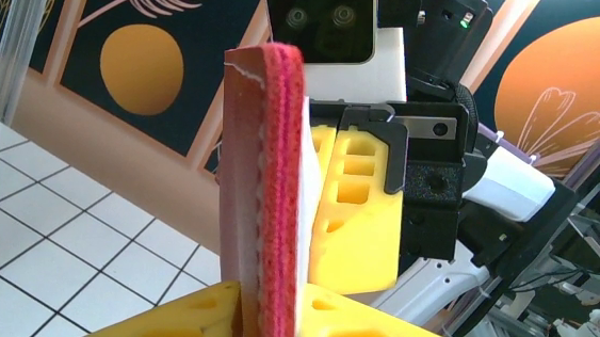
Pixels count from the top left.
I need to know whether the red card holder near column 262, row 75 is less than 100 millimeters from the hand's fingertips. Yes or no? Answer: Yes
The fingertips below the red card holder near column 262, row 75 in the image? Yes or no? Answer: Yes
